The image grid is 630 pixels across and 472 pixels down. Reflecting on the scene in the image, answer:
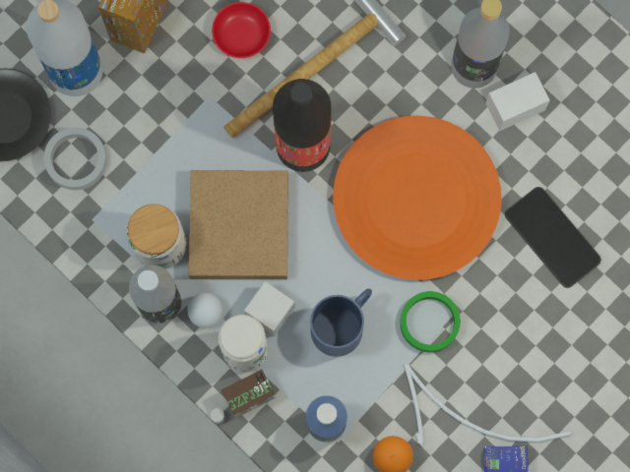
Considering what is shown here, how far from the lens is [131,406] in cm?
361.1

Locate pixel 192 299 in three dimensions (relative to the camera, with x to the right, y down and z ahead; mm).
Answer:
(-192, 99, 2841)

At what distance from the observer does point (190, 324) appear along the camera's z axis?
9.433ft

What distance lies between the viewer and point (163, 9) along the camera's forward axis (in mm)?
2973

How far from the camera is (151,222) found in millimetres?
2775

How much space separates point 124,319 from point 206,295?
143 mm

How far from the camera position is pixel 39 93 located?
9.623 feet

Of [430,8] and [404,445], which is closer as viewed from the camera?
[404,445]

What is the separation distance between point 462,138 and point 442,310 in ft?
0.92

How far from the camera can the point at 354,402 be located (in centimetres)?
284.9

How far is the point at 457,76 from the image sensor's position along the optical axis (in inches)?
115.49

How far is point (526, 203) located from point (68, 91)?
0.76 m

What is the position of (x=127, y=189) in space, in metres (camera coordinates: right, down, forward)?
(-0.301, -0.075, 2.918)

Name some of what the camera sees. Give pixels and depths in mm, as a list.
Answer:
- ball [205,310]: 2823 mm

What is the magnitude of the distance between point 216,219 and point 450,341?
41.6 cm

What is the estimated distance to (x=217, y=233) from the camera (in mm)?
2866
